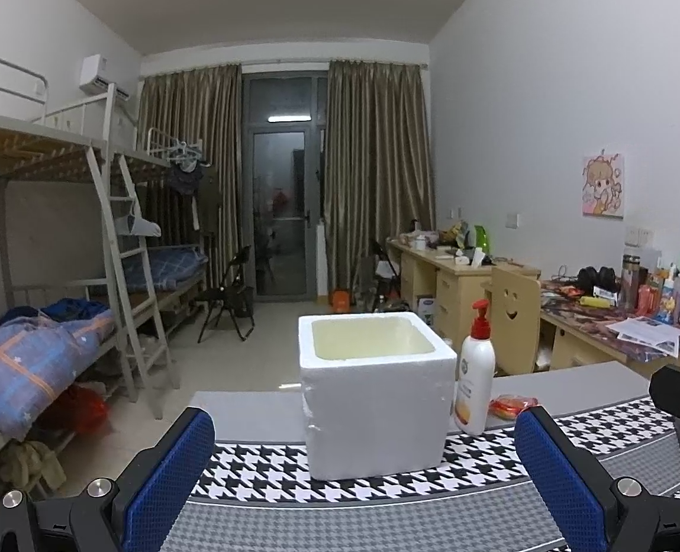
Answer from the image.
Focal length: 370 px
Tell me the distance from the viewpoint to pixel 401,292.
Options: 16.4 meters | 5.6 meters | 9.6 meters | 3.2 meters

3.2 meters

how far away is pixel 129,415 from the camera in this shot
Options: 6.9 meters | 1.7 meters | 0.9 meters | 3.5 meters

1.7 meters

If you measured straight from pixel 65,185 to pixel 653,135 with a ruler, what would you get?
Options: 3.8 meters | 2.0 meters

3.8 meters

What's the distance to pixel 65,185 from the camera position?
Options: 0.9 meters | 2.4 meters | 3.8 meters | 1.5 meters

2.4 meters

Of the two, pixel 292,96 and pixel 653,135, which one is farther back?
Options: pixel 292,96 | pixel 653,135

pixel 292,96

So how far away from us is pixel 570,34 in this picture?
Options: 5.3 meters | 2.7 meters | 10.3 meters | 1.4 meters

1.4 meters

